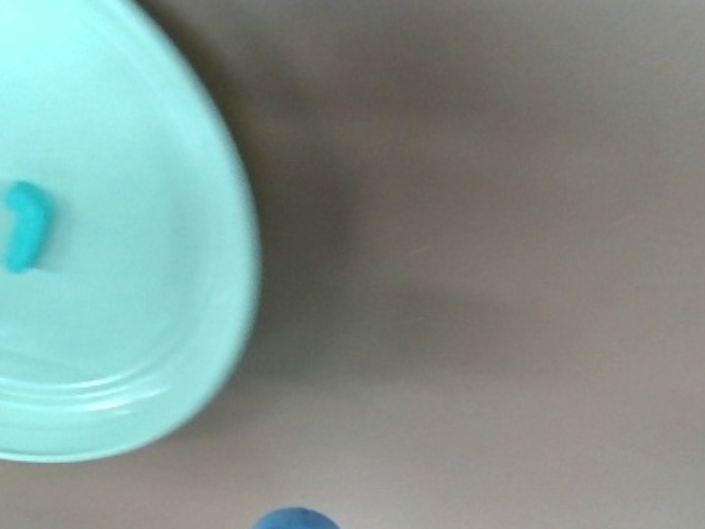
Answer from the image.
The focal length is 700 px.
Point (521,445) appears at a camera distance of 10.9 in.
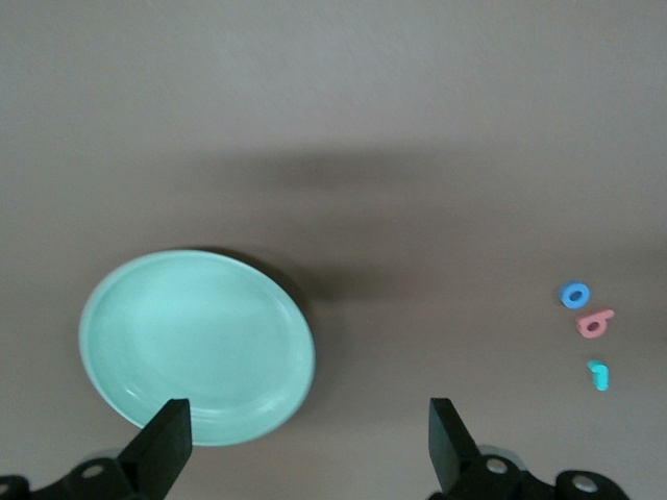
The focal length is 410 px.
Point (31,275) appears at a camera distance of 13.6 in.
